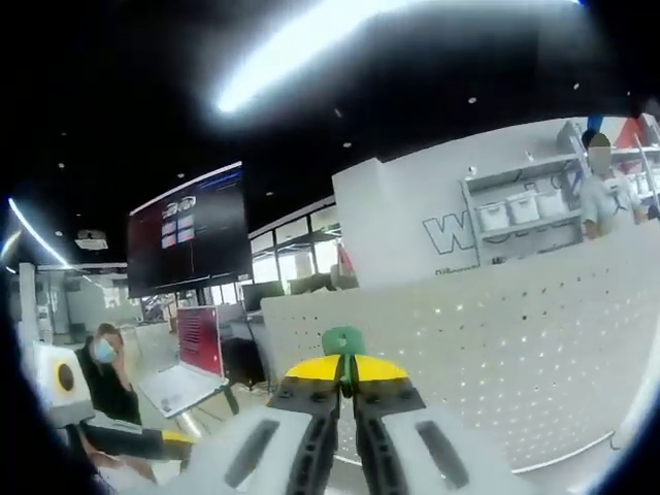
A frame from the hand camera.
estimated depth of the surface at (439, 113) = 1.96 m.
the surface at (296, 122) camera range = 2.01 m.
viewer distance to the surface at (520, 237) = 1.86 m.
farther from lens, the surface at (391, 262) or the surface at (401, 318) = The surface at (391, 262).
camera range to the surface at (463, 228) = 2.35 m.
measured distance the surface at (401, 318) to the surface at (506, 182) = 2.51 m.
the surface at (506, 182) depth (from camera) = 1.83 m.
